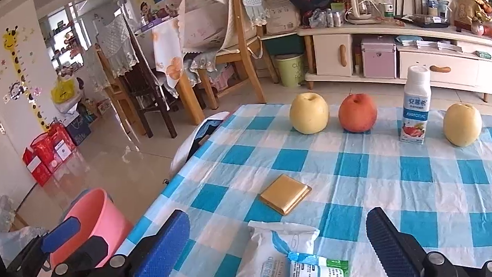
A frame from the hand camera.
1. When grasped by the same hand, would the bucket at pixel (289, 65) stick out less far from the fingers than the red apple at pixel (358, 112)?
no
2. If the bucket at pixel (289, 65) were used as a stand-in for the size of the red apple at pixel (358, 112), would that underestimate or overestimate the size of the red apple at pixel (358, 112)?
overestimate
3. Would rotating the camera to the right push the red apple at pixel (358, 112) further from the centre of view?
no
